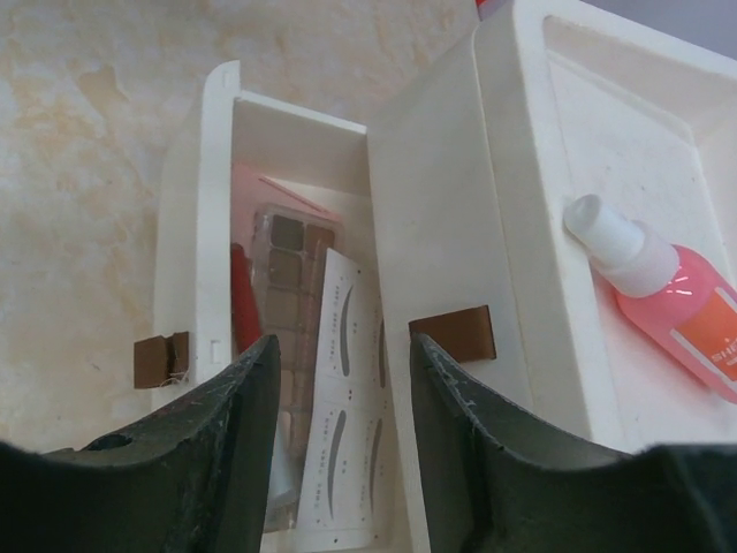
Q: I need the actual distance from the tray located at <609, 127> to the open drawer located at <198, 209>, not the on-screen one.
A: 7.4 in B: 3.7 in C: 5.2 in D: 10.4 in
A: A
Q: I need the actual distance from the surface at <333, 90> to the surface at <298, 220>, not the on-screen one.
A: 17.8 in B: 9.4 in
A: B
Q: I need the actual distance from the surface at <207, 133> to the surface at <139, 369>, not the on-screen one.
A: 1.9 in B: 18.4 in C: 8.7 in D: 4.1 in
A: D
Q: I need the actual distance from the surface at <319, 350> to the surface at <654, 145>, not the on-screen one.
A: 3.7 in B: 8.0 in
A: B
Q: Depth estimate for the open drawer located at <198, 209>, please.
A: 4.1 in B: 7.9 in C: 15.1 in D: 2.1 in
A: B
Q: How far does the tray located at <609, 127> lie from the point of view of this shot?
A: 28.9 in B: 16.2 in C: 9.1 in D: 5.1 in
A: C
